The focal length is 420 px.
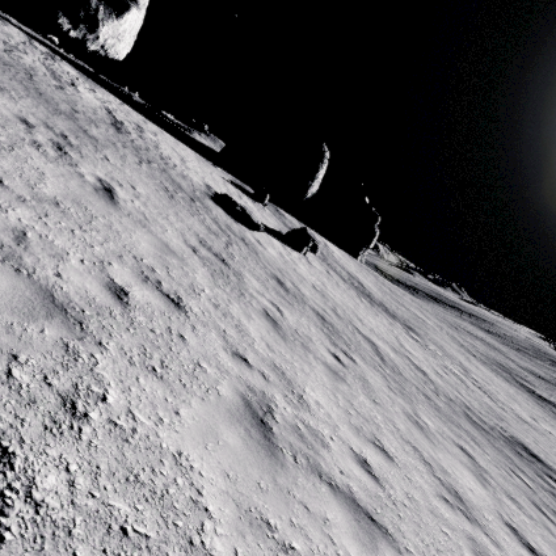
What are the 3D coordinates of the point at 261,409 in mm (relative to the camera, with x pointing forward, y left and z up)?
(5391, 193, -1727)

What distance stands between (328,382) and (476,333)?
5204 cm

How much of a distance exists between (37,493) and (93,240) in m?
4.41

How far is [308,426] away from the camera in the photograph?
582 centimetres

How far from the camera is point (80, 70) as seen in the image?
75.8 feet

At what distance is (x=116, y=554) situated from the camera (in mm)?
2606

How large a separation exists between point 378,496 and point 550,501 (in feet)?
30.5

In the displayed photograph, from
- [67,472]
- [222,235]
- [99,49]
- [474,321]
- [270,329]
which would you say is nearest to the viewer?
[67,472]

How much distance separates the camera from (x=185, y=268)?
8154mm

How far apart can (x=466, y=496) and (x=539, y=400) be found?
1164 inches

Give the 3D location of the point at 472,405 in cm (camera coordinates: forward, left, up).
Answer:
(1713, -838, -552)

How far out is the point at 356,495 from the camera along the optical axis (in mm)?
5025

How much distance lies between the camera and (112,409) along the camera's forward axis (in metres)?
3.67

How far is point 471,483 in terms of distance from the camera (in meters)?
8.36

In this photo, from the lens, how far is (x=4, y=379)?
3.24 metres

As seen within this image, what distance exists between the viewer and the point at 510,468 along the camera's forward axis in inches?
457

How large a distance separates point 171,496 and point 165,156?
55.8 feet

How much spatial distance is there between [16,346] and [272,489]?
265 cm

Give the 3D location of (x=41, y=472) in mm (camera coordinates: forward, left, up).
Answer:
(2772, 1517, -1270)

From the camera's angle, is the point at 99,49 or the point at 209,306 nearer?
the point at 99,49

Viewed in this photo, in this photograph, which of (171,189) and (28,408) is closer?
(28,408)

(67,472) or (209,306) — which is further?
(209,306)

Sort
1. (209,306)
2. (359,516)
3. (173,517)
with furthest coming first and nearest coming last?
1. (209,306)
2. (359,516)
3. (173,517)
